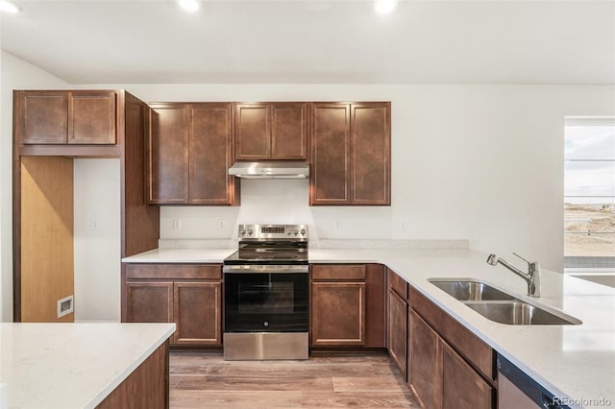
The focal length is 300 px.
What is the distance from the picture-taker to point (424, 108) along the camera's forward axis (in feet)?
11.1

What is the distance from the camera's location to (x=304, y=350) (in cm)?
272

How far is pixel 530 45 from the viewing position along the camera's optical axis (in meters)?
2.52

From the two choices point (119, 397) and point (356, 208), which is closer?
point (119, 397)

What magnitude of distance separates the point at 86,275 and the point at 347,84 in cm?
358

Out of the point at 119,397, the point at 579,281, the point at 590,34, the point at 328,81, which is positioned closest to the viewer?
the point at 119,397

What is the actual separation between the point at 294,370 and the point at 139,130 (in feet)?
8.84

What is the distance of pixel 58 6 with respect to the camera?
2.03m

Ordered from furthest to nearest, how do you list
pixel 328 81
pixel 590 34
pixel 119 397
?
pixel 328 81, pixel 590 34, pixel 119 397

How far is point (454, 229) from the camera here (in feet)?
11.2

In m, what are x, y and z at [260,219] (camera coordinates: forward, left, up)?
(3.41, 0.52, -0.17)

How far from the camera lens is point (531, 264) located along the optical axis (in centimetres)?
166

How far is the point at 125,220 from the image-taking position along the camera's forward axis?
2.79 m

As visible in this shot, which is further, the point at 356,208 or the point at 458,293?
the point at 356,208

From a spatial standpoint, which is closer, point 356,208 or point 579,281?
point 579,281

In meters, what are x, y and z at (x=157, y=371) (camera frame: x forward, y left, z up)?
(1.18, 0.59, -0.65)

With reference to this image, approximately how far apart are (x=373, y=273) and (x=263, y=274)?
3.30 feet

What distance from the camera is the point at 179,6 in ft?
6.66

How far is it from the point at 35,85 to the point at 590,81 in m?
5.70

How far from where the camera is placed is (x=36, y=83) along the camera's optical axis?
2.96m

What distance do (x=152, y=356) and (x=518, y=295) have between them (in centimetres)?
184

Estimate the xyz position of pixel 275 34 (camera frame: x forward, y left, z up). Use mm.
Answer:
(2340, 249, 1318)

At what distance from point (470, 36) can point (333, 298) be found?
2.46m
